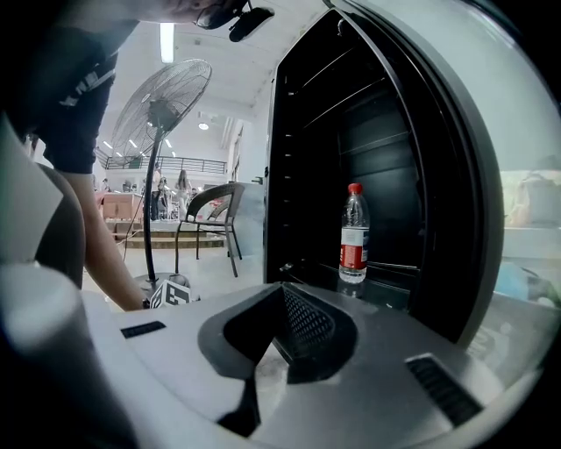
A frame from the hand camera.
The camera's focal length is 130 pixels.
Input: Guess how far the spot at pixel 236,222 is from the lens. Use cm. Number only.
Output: 142.2
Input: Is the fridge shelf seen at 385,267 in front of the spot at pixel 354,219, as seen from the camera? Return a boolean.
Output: False
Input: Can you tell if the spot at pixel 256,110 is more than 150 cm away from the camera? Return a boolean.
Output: True
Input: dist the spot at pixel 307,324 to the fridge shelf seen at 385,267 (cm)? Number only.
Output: 42.1
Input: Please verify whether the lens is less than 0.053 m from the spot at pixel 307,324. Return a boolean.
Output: False
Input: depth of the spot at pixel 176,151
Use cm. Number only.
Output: 551.6
